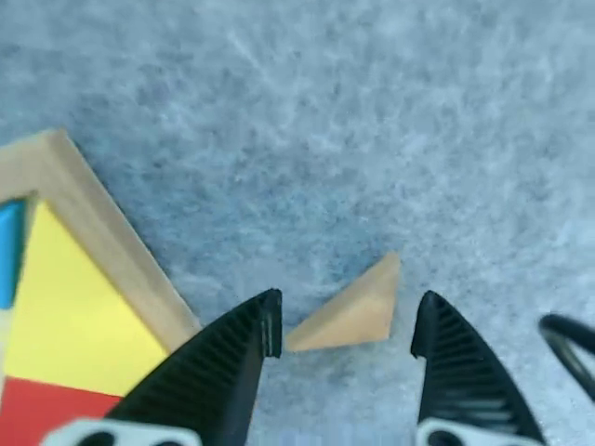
1. If you stretched a string from point column 259, row 204 straight to point column 249, row 302, how long would it be?
(A) 28 millimetres
(B) 55 millimetres
A
2. Verify: point column 107, row 371 has smaller depth from the camera than point column 312, row 365.
(A) No
(B) Yes
B
3. closer to camera: point column 390, row 432 or point column 249, row 302?
(A) point column 249, row 302
(B) point column 390, row 432
A
4. How far off is point column 547, row 173 from whoever took this picture?
(A) 74 millimetres
(B) 118 millimetres
(C) 188 millimetres
B
5. Taking 48 millimetres as the threshold, is point column 259, row 204 beyond it from the camera?
(A) No
(B) Yes
B
